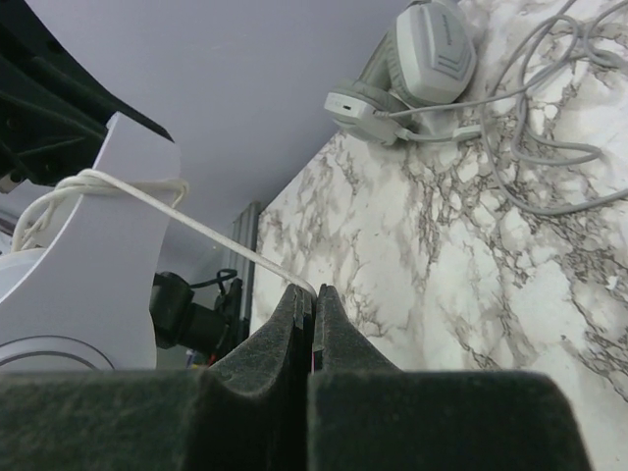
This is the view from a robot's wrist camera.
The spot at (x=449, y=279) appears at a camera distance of 34.2 cm.
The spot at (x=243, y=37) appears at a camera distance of 63.6 cm.
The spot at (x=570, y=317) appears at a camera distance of 25.0 cm.
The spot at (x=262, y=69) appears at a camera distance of 66.7 cm.
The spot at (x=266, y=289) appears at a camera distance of 60.7 cm.
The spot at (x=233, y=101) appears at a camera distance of 70.0 cm.
